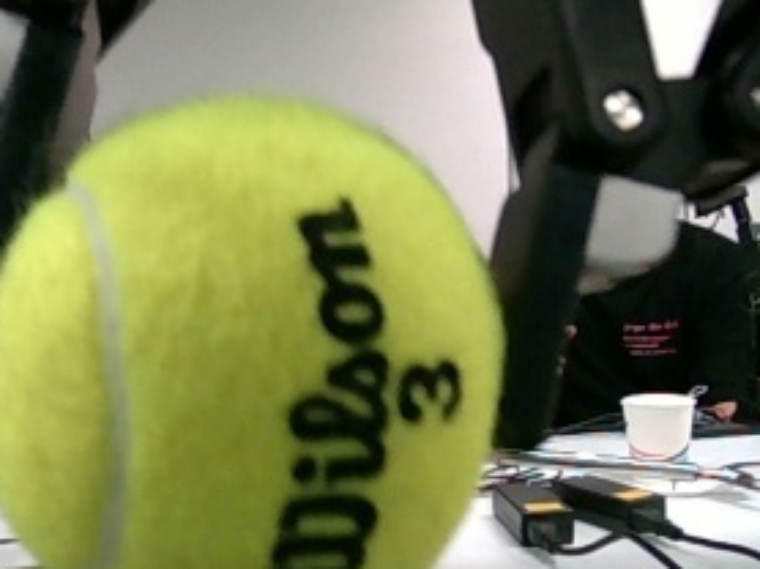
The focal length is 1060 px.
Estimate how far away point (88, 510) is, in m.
0.089
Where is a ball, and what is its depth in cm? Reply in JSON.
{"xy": [236, 348], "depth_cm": 8.1}
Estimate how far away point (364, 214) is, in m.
0.081
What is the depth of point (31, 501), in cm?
9.1
